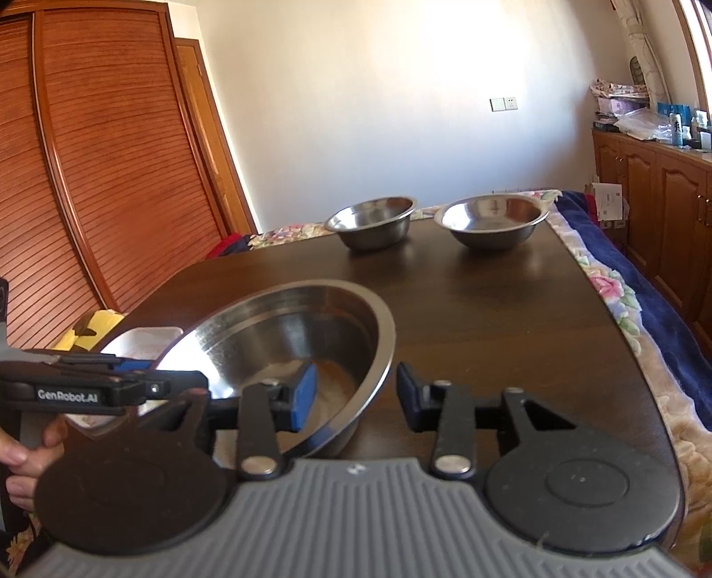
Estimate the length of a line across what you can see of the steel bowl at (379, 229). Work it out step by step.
Actual size ≈ 9.2 cm
Edges: (335, 232), (409, 217)
Size in pixels = √((409 − 335)² + (232 − 217)²) = 76 px
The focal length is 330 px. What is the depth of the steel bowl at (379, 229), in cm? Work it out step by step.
Depth = focal length × actual size ÷ size in pixels = 330 × 9.2 ÷ 76 = 39.9 cm
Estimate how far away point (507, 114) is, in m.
1.642
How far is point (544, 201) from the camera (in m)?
1.100
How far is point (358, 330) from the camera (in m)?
0.176
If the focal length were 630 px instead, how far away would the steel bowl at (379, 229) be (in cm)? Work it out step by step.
Depth = focal length × actual size ÷ size in pixels = 630 × 9.2 ÷ 76 = 76.3 cm
